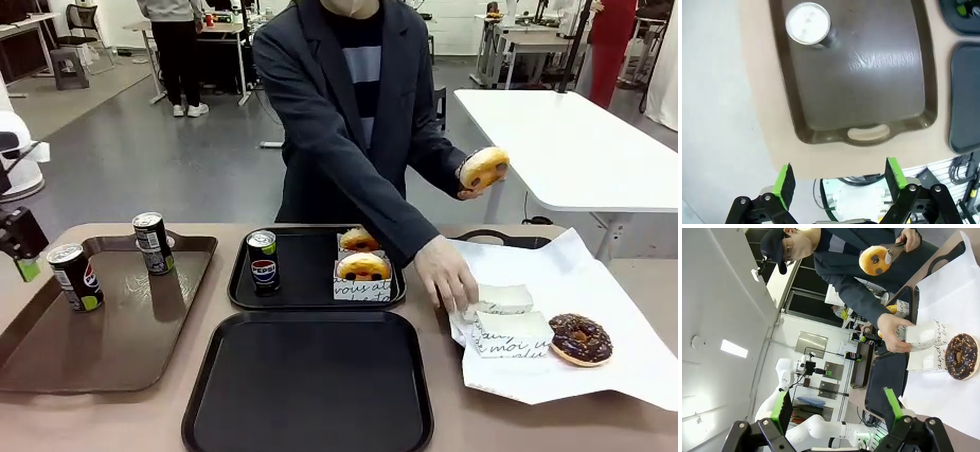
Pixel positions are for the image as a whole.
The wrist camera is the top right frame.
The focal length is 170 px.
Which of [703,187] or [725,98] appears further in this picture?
[703,187]

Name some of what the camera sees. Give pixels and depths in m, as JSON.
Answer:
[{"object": "brown tray", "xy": [869, 93], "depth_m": 0.318}]

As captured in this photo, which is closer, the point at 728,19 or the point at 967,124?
the point at 967,124

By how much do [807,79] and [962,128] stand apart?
0.38 metres

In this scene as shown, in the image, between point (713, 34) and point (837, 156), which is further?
point (713, 34)

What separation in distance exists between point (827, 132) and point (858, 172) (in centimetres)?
12.7

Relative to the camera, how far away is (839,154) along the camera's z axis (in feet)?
1.21

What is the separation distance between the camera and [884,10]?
0.26m

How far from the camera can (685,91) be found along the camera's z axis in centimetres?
60.0

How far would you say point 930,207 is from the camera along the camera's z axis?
8.2cm

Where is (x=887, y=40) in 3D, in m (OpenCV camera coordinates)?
(0.105, -0.137, 0.282)

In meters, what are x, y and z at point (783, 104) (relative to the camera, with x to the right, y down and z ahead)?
(-0.098, -0.021, 0.343)

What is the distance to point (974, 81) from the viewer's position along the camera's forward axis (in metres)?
0.28

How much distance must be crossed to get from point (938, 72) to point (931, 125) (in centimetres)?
11.0

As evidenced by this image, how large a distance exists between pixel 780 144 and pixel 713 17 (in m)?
0.44

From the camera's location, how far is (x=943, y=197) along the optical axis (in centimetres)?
7.6

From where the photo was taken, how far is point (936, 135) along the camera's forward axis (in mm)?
337

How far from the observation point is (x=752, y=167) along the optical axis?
0.86 metres
